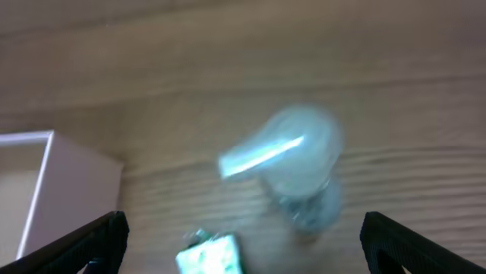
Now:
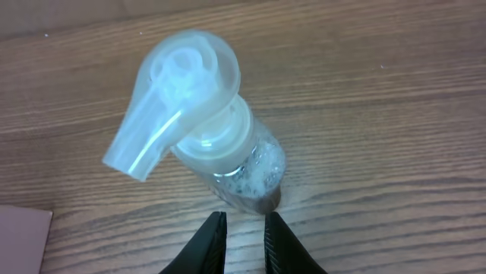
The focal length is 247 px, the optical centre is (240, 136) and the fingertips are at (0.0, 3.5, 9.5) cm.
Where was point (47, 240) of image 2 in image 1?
[120, 184]
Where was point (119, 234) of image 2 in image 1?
[176, 182]
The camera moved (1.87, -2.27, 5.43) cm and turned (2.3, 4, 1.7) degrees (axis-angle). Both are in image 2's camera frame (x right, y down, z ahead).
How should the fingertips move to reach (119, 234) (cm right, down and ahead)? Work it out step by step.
In image 1: (176, 182)
Lens distortion: small
Without the rotation = (176, 182) rotated by (-2.3, -4, -1.7) degrees = (158, 196)
Disparity in x = 158 - 119 = 39 px
Pixels from centre = 158 - 240 = -82 px
Depth = (focal length × move right - pixels from centre × move ahead) / disparity = (247 × 1.87 - (-82) × 5.43) / 39 = (461.89 - (-445.26)) / 39 = 907.15 / 39 = 23.3 cm
Right of the camera = (x - centre x) × depth / focal length = (119 - 240) × 23.3 / 247 = -11.4 cm
Down from the camera = (y - centre y) × depth / focal length = (234 - 136) × 23.3 / 247 = 9.2 cm
From the fingertips = (right, down, depth) - fingertips = (-11.4, 9.2, 23.3) - (0.0, 3.5, 9.5) = (-11.4, 5.7, 13.8) cm
Is that point where the fingertips would close? no
